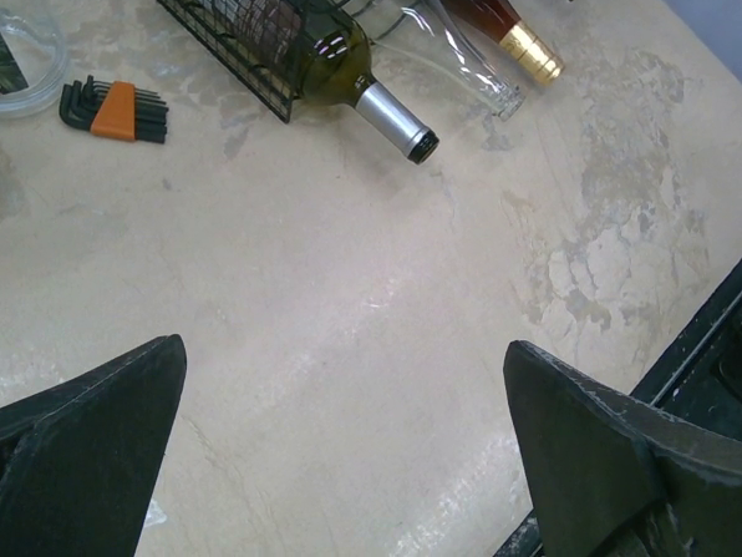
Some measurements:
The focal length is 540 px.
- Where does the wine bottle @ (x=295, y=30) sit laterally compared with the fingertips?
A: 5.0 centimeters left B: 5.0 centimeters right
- A
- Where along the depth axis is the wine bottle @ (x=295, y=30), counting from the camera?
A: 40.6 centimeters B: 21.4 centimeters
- A
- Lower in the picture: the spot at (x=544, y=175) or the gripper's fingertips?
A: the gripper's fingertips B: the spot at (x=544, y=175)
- A
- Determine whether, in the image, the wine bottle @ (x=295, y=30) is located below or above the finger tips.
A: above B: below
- A
